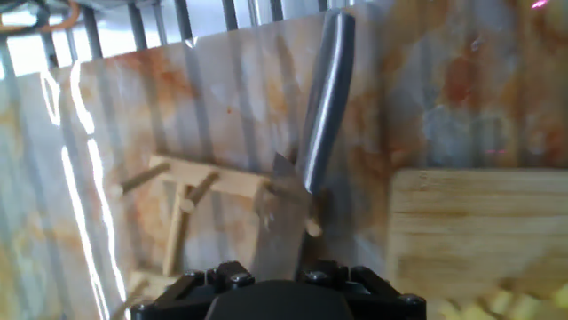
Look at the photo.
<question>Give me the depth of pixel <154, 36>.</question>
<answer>31.8 centimeters</answer>
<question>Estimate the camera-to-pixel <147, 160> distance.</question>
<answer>33.7 centimeters</answer>
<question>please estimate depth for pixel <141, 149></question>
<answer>33.7 centimeters</answer>
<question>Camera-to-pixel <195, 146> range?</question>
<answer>32.9 centimeters</answer>
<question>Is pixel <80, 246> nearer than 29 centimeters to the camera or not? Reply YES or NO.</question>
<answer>NO</answer>
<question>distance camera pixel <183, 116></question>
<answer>32.5 centimeters</answer>
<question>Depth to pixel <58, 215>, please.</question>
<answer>36.2 centimeters</answer>
